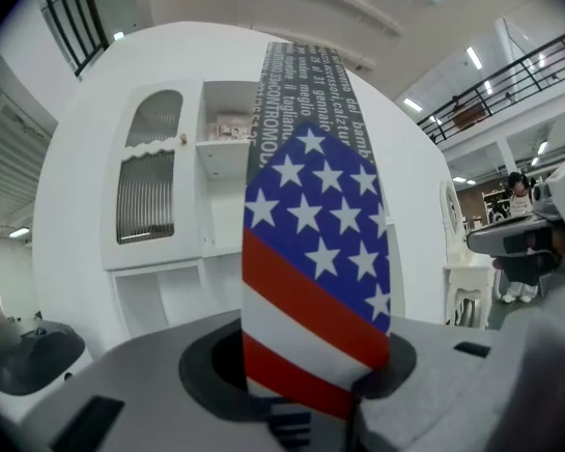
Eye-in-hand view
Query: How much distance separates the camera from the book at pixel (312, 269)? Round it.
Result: about 6 cm
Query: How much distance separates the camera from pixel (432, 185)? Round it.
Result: about 112 cm
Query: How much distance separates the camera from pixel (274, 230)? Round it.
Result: about 6 cm
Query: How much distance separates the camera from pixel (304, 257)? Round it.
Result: about 6 cm
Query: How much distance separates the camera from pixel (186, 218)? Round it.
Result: about 35 cm
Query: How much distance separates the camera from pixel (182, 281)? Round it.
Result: about 54 cm
